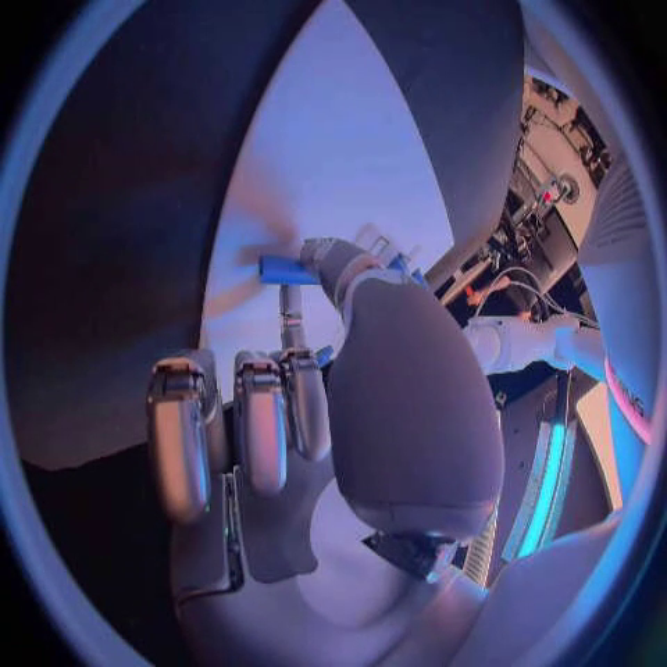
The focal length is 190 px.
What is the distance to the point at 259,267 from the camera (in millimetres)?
120

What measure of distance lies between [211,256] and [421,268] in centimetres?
33.9

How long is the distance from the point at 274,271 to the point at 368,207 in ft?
0.28

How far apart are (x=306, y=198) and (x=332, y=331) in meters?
0.23

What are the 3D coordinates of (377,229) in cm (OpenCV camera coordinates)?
(4.5, -7.7, 16.1)

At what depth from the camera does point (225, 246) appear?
9.3 centimetres

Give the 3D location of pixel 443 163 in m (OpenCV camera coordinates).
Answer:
(0.106, -0.125, 0.125)

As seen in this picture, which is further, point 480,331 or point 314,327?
point 480,331

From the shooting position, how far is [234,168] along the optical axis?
0.07m

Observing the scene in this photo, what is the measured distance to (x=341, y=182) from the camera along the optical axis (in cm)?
10.3

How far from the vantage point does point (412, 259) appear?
10.10 inches

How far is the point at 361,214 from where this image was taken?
136 millimetres

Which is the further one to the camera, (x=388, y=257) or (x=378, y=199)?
(x=388, y=257)

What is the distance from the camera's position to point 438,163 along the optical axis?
0.404ft

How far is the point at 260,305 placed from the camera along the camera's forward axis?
0.505 feet

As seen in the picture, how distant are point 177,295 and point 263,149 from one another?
87 mm

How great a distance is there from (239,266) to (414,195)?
6.21 inches

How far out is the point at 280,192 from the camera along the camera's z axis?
0.09 metres

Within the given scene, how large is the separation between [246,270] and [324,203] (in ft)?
0.20

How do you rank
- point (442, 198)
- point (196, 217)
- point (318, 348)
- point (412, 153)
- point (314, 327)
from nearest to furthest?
point (196, 217)
point (412, 153)
point (442, 198)
point (314, 327)
point (318, 348)

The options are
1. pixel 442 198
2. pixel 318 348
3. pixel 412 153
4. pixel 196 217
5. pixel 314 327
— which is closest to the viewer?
pixel 196 217

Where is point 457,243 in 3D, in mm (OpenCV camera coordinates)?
(286, -158, 339)

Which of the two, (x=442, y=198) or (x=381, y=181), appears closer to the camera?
(x=381, y=181)
